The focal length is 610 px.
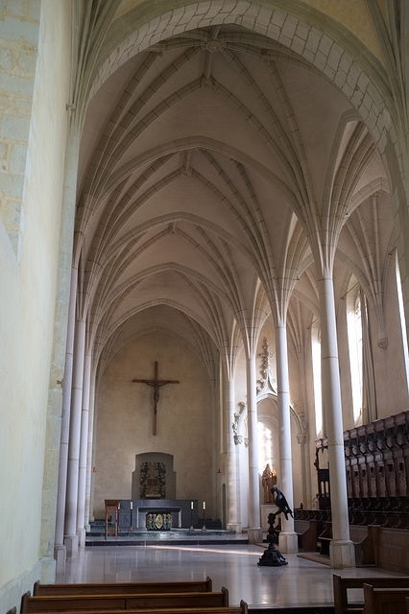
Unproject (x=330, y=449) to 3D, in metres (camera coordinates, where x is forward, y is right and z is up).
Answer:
(13.23, 2.73, -3.09)

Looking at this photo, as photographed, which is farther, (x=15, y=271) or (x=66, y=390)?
(x=66, y=390)

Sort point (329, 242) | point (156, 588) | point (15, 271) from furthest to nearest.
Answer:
point (329, 242) > point (156, 588) > point (15, 271)

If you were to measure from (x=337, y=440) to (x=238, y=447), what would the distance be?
1378 cm

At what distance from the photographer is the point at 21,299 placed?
190 inches

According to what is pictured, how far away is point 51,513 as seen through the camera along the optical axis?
700 centimetres

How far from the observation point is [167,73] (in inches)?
547

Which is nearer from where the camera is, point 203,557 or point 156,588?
point 156,588

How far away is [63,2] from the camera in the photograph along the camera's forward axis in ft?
23.0

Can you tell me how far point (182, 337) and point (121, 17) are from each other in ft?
79.4

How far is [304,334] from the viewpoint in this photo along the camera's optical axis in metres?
27.8

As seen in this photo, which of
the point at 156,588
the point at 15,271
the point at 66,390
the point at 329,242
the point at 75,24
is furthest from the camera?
the point at 329,242

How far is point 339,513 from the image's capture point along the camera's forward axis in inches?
500

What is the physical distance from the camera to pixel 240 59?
1387cm

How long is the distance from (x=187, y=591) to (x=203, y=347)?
84.8ft

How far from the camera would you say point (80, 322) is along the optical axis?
58.1 ft

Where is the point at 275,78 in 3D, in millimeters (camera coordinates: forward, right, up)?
(13695, 1580, 5128)

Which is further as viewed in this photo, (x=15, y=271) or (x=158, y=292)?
(x=158, y=292)

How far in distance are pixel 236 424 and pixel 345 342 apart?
663cm

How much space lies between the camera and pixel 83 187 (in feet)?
47.0

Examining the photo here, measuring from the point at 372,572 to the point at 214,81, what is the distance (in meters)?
11.2

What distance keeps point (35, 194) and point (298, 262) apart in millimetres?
13406

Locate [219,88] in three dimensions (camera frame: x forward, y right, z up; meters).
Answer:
(14.69, 0.36, 5.25)
